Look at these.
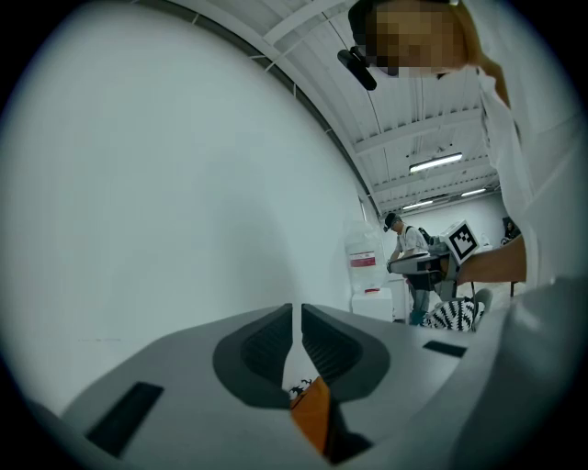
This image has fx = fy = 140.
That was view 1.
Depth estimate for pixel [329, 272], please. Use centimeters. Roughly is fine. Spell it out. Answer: Seventy-eight centimetres.
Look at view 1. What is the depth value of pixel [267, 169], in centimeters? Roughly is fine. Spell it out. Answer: Fifty-five centimetres.
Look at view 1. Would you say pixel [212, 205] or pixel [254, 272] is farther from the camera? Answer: Pixel [254, 272].
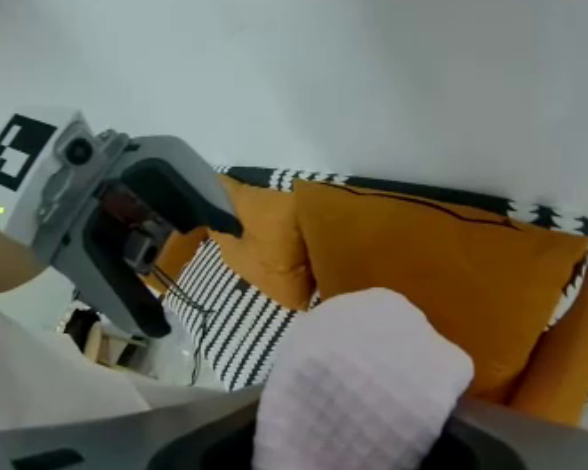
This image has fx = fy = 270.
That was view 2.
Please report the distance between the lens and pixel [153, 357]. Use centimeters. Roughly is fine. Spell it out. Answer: One hundred eighty-three centimetres.
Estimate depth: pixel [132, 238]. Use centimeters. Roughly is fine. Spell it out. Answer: Twenty centimetres.
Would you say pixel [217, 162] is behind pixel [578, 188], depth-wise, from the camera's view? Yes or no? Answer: Yes.
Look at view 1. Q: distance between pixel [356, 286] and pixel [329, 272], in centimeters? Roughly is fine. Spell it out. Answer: Thirty-nine centimetres.
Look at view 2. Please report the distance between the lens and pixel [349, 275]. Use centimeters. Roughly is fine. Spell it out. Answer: Fifty centimetres.
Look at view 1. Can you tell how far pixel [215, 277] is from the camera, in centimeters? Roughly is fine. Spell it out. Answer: Thirty-one centimetres.
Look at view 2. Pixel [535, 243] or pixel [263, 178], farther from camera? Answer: Pixel [263, 178].
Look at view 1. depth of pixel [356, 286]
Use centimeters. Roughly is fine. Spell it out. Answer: Ninety-eight centimetres.
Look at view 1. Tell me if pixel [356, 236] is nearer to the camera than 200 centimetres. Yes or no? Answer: Yes.
